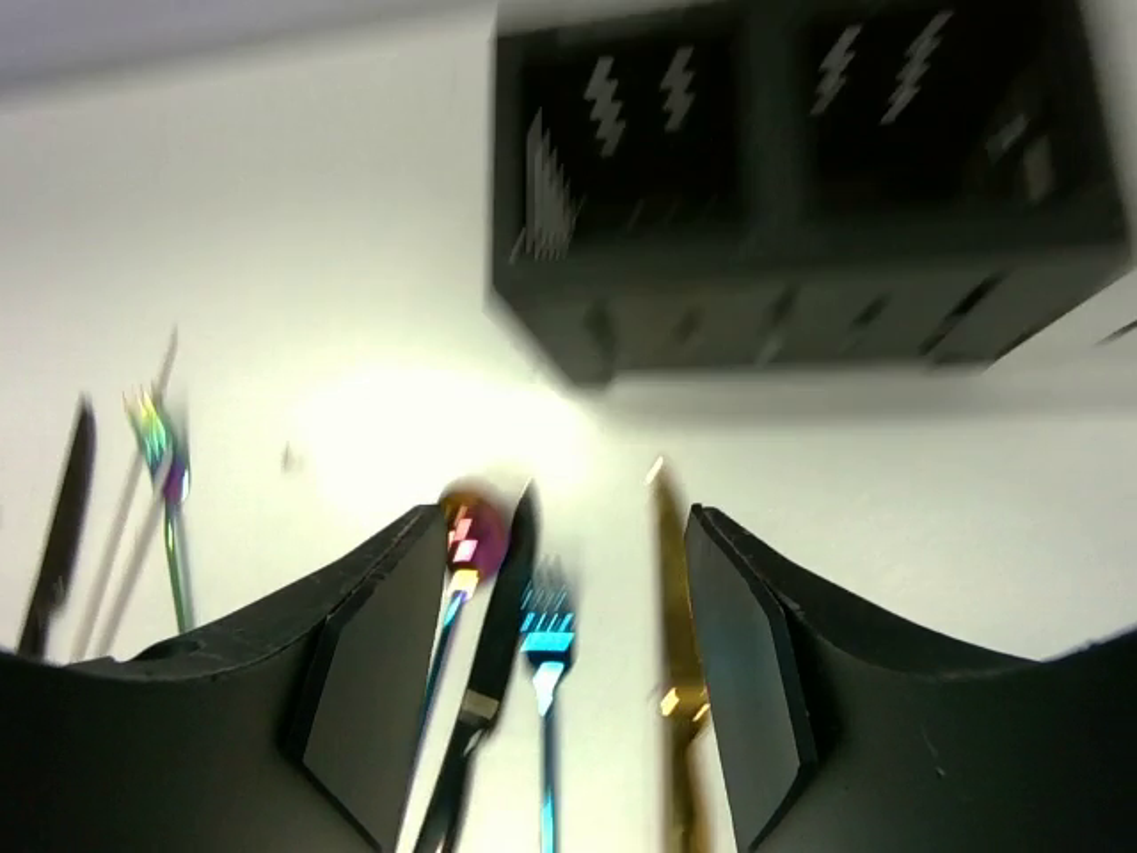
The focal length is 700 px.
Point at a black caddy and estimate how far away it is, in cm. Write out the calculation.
Position in the image: (800, 178)
Edge pixels: (491, 205), (1113, 166)
Apparent size = √((1113 − 491)² + (205 − 166)²) = 623 px
True size ≈ 18.2 cm
Depth = focal length × true size / apparent size = 700 × 18.2 / 623 = 20.4 cm
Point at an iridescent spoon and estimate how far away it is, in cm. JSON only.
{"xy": [468, 530], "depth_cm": 32.1}
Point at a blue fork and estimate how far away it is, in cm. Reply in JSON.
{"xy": [546, 661], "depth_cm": 32.5}
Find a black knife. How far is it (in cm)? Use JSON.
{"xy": [492, 624], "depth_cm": 33.2}
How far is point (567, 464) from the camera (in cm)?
34.2
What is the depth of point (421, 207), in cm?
38.7
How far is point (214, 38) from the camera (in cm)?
44.8
